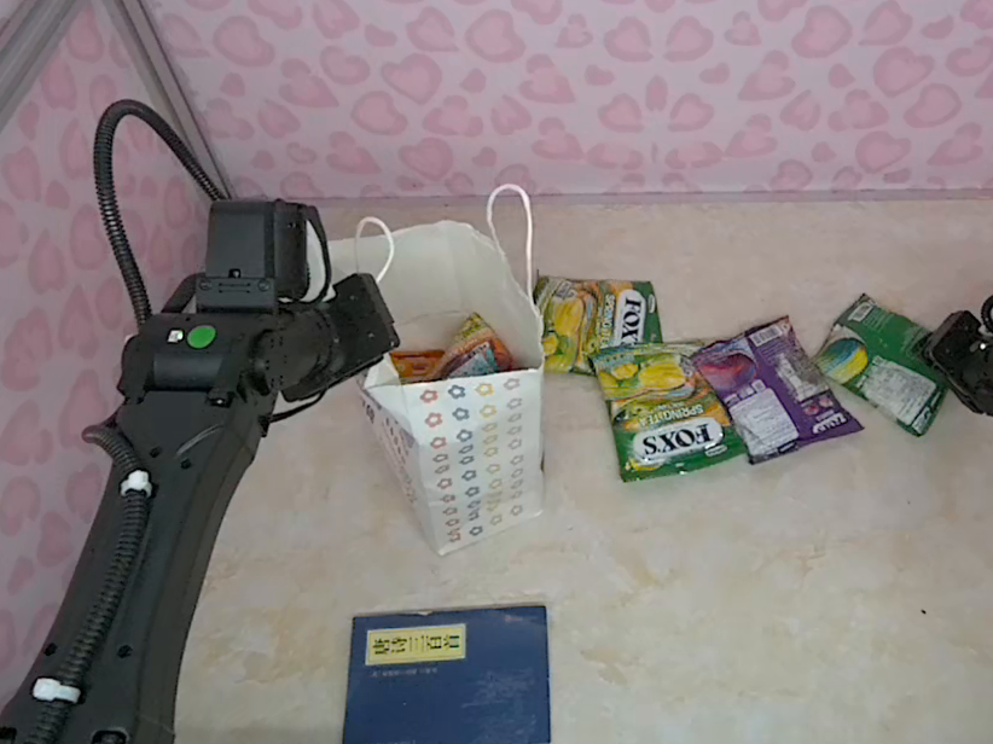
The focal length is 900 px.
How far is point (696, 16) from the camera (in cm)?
106.1
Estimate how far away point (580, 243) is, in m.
1.196
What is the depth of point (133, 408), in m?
0.488
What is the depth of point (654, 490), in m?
0.963
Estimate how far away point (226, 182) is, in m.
1.227
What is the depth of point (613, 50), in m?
1.092
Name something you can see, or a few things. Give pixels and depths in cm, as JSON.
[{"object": "dark blue booklet", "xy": [468, 668], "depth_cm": 83.3}]
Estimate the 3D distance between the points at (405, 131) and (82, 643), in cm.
84.2
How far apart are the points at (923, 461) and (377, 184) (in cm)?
77.8
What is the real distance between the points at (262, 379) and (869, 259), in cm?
84.8
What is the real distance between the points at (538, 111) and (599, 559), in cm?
55.9
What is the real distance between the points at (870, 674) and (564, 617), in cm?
29.2
